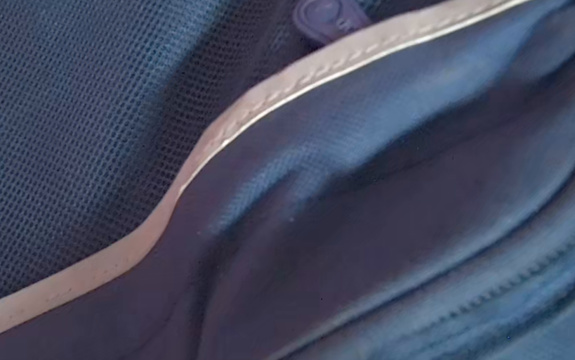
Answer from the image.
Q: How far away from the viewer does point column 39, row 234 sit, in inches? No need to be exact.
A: About 5 in.
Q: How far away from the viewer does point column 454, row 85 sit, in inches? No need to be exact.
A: 4 in, roughly.
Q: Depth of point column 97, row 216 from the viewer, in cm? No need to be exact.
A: It's about 13 cm away.
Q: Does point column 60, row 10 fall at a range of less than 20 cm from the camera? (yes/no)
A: yes
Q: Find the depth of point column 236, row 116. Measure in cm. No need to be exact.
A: Approximately 10 cm.
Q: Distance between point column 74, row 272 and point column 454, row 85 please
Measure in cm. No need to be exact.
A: The distance is about 10 cm.
